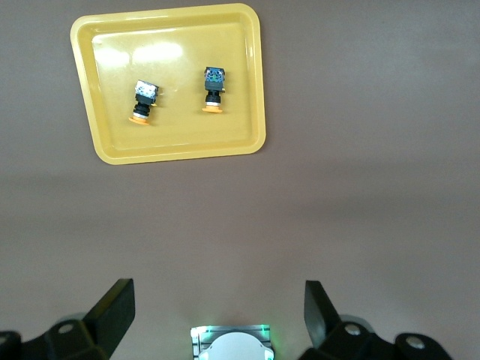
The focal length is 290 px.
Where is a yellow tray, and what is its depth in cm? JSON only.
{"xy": [250, 82], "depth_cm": 55.6}
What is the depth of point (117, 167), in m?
0.603
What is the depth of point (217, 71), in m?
0.529
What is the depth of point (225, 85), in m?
0.562
